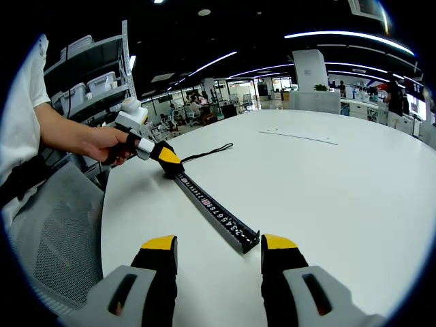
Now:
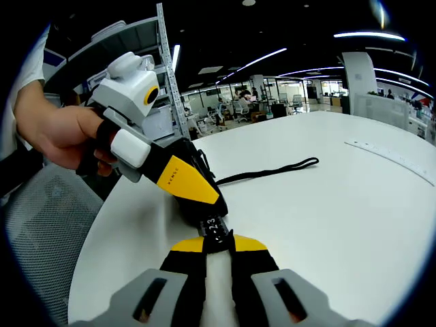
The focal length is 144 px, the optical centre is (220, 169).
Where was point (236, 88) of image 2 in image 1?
[187, 92]
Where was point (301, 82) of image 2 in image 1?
[252, 81]
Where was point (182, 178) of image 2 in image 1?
[168, 154]
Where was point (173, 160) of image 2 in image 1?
[164, 148]
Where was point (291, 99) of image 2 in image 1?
[241, 99]
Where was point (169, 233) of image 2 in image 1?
[159, 185]
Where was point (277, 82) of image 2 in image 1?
[228, 83]
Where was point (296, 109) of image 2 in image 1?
[246, 107]
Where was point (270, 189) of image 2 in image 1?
[204, 160]
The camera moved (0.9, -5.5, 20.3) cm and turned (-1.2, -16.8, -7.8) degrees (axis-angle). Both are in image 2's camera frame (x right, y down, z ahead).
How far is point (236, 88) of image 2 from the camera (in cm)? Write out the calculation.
Same point in image 1: (187, 92)
Lens distortion: too large to triangulate
Estimated depth ≈ 537.6 cm
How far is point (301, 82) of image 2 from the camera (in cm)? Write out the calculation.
Same point in image 1: (252, 81)
Lens distortion: too large to triangulate
Estimated depth ≈ 487.2 cm
